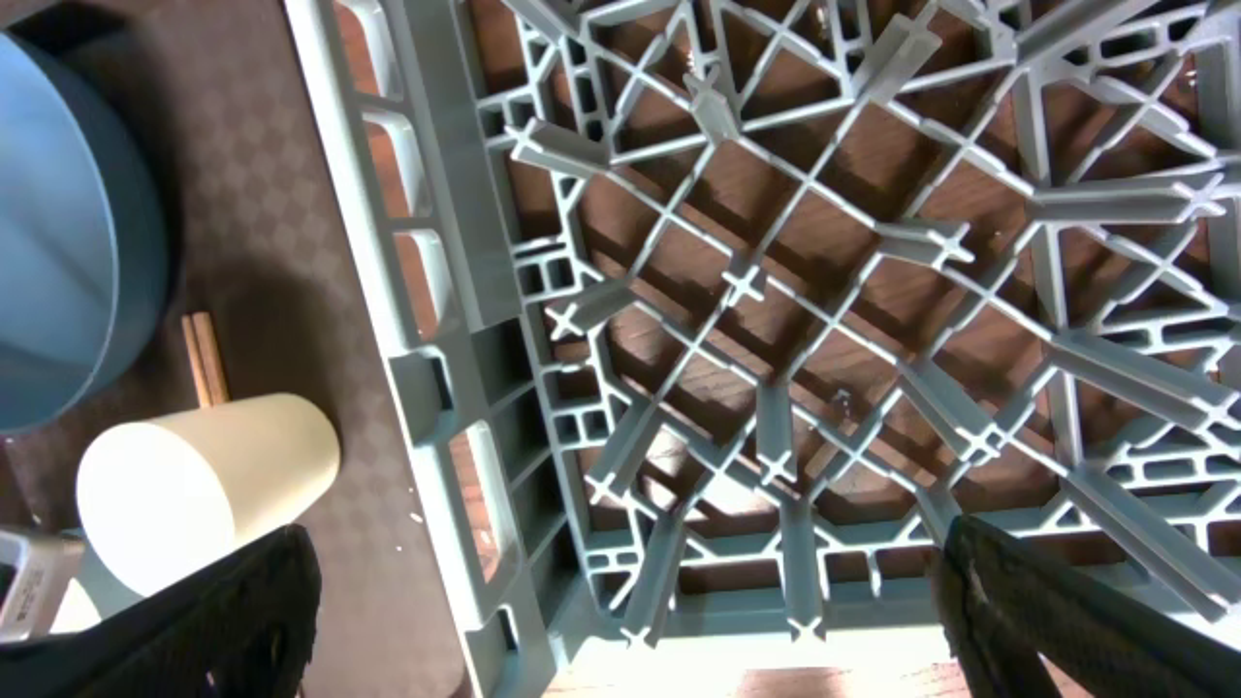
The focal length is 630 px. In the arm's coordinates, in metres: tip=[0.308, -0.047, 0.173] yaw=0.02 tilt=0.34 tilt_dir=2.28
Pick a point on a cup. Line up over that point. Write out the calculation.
Cup: at (204, 483)
Going straight down, the gripper lands at: (706, 366)
Gap right in the image ~ -0.184 m
Gap up in the image ~ -0.043 m
Image right, in the arm's axes = (cos(yaw), sin(yaw)) = (cos(0.02), sin(0.02)) = (1.000, 0.020)
Image up, in the arm's axes = (-sin(yaw), cos(yaw)) = (-0.020, 1.000)
Move = gap right * image right + gap up * image up = -0.184 * (1.000, 0.020) + (-0.043) * (-0.020, 1.000) = (-0.183, -0.047) m
New position = tip + move = (0.308, -0.047) + (-0.183, -0.047) = (0.125, -0.094) m
Distance to move = sqrt((-0.183)**2 + (-0.047)**2) = 0.189 m
Lined up already (within 0.02 m)? 0.189 >= 0.02, so no
